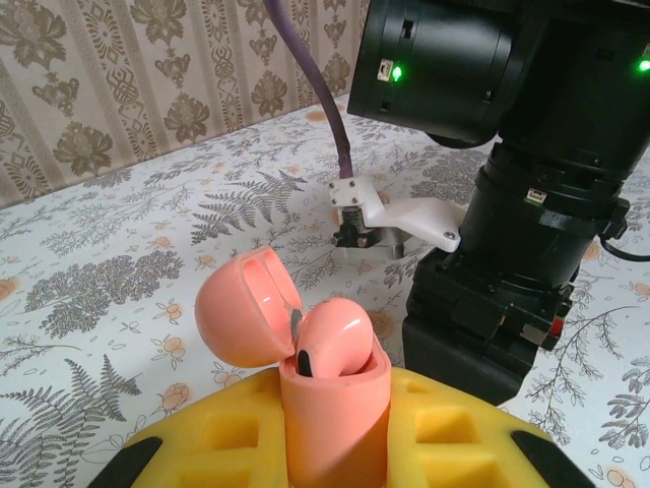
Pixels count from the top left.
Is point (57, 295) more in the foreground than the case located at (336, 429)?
no
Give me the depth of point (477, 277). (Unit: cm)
~18.3 centimeters
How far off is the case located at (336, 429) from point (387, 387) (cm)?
~1.2 centimeters
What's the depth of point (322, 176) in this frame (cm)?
~48.4 centimeters
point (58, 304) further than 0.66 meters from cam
no
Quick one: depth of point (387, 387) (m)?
~0.071 meters
